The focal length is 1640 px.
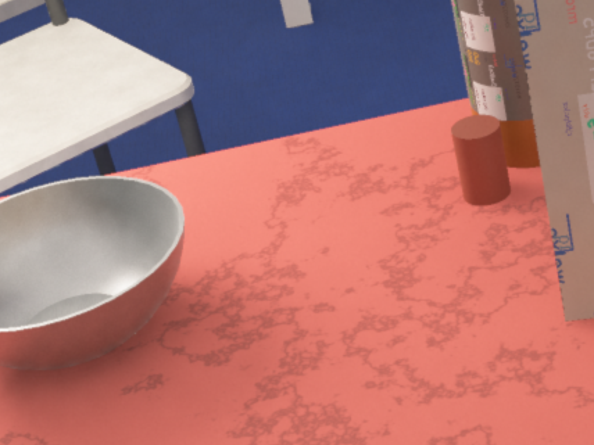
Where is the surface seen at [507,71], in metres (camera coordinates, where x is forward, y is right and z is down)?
(1.156, 0.149, -0.107)

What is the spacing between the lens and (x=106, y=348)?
107.2cm

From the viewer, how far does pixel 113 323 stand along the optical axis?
3.436 feet

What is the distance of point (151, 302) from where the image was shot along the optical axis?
1067 mm

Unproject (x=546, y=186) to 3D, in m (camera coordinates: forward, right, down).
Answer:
(0.974, 0.148, -0.021)

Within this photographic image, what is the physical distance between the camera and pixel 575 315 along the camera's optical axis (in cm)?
102.1

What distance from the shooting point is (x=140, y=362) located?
3.570 ft

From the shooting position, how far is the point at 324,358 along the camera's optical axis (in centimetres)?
104.7

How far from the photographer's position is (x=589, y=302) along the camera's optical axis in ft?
3.330

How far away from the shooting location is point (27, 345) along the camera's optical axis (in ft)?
3.403

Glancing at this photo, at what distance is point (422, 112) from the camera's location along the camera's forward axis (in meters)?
1.303
